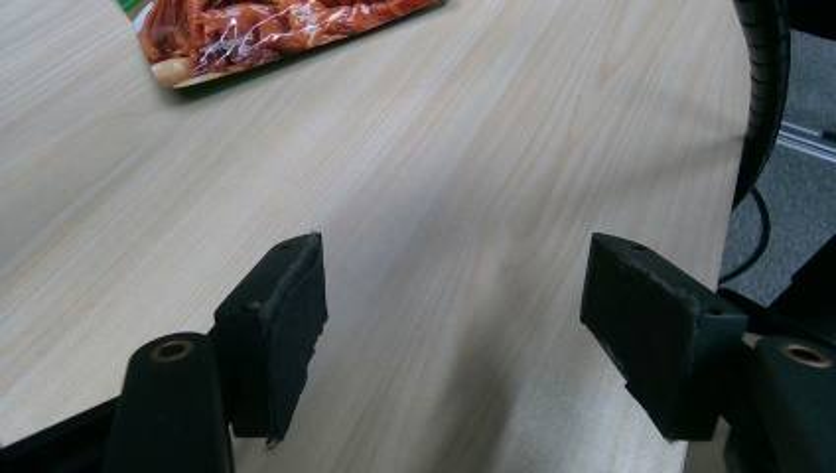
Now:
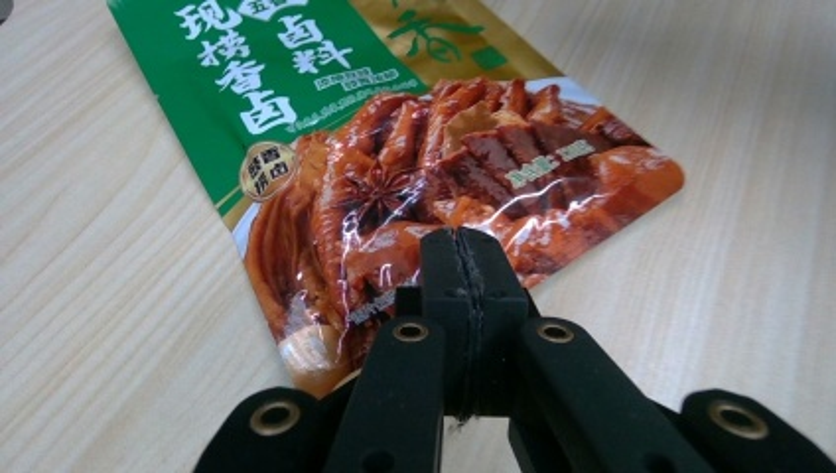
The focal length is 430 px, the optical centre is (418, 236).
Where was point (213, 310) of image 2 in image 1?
[112, 58]
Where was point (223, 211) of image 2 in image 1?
[128, 9]
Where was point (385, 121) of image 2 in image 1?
out of view
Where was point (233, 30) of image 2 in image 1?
out of view
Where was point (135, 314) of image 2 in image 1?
[54, 60]
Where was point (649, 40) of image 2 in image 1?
out of view
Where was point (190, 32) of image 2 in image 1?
out of view
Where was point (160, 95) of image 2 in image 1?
out of view
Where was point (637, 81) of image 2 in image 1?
out of view
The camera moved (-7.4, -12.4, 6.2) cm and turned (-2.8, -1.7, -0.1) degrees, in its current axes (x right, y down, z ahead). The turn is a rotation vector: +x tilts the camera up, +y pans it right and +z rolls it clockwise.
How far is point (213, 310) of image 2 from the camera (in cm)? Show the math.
Same point in image 1: (112, 58)
Lens distortion: small
Corrected for the turn = (112, 58) rotated by (2.8, 1.7, 0.1) degrees = (125, 36)
Shift in y = 36 - 310 = -274 px
Pixels from centre = 36 - 236 = -200 px
Depth = (focal length × move down - pixels from centre × move ahead) / shift = (430 × (-12.4) - (-200) × 6.2) / (-274) = (-5332 - (-1240)) / (-274) = -4092 / (-274) = 14.9 cm
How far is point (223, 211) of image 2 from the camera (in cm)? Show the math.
Same point in image 1: (128, 9)
Lens distortion: small
Corrected for the turn = (128, 9) rotated by (2.8, 1.7, 0.1) degrees = (139, -14)
Shift in y = -14 - 211 = -225 px
Pixels from centre = -14 - 236 = -250 px
Depth = (focal length × move down - pixels from centre × move ahead) / shift = (430 × (-12.4) - (-250) × 6.2) / (-225) = (-5332 - (-1550)) / (-225) = -3782 / (-225) = 16.8 cm
